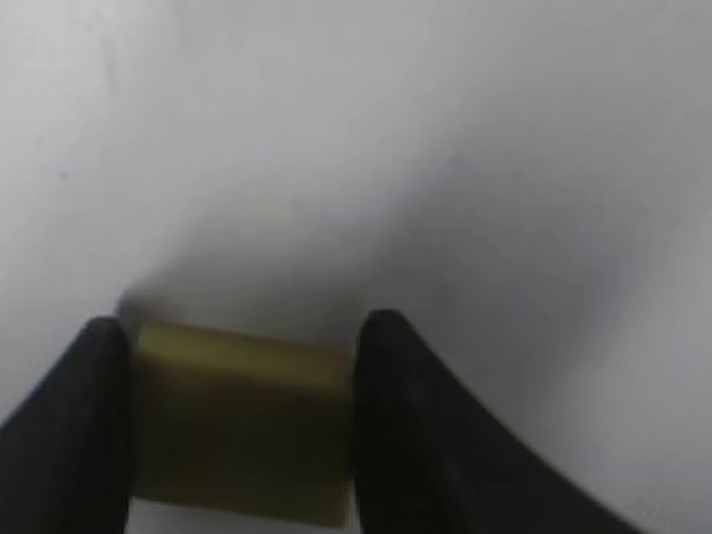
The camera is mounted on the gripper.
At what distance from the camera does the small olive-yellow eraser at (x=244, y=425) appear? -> About 10.6 centimeters
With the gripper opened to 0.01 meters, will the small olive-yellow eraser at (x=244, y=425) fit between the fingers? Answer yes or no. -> No
